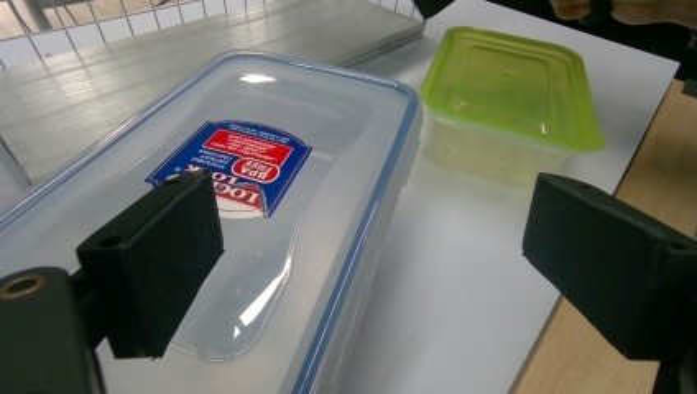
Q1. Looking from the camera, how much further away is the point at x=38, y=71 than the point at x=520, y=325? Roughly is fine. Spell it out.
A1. ten centimetres

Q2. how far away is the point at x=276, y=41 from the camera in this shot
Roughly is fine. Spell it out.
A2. thirty-four centimetres

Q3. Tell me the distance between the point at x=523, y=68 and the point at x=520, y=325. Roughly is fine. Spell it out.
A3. twenty-four centimetres

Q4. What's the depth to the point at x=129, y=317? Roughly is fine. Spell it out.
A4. seven centimetres

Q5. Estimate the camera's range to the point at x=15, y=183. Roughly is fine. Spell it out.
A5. twenty centimetres

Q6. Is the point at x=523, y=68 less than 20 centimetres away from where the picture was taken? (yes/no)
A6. no

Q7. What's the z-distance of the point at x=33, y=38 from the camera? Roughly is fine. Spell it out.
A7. thirty centimetres

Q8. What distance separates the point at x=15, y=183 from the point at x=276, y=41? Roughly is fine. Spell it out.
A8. twenty-three centimetres

